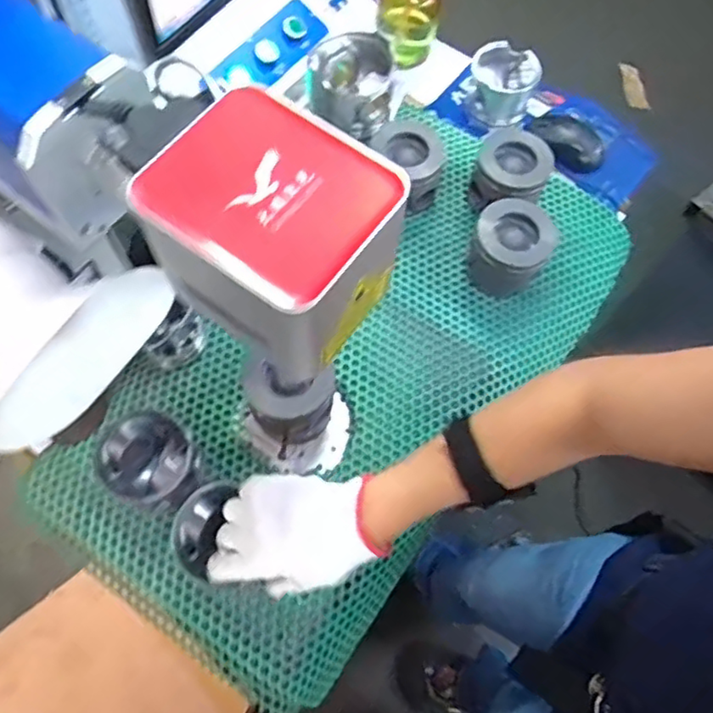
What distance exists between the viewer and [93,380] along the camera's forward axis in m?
0.543

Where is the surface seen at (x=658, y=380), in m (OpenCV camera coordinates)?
(0.189, 0.015, 0.398)

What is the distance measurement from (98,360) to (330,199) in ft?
1.009

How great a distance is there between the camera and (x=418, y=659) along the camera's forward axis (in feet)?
4.224

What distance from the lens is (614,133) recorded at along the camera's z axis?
0.917 meters

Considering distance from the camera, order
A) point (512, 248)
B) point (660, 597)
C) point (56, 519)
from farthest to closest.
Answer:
point (512, 248), point (56, 519), point (660, 597)

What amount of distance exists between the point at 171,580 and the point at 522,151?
632 millimetres

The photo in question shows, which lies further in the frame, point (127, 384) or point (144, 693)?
point (144, 693)

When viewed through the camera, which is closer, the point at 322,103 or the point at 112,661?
the point at 322,103

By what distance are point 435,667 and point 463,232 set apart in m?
0.887

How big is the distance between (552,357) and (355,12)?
58.6 centimetres

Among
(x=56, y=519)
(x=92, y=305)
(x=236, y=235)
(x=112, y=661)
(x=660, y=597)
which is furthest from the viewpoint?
(x=112, y=661)

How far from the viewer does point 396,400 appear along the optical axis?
711mm

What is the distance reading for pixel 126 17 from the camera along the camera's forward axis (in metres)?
0.552

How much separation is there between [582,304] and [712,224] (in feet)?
1.056

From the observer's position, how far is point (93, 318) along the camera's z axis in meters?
0.525

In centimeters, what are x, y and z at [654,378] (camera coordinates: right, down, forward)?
(18.9, 1.4, 40.1)

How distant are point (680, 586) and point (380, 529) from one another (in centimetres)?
22.1

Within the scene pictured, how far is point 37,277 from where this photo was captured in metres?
0.501

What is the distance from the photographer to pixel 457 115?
945 millimetres

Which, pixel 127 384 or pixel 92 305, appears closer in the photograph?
pixel 92 305

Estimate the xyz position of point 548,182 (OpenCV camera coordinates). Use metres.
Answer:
(0.252, -0.227, 0.832)

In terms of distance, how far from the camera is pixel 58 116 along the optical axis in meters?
0.362
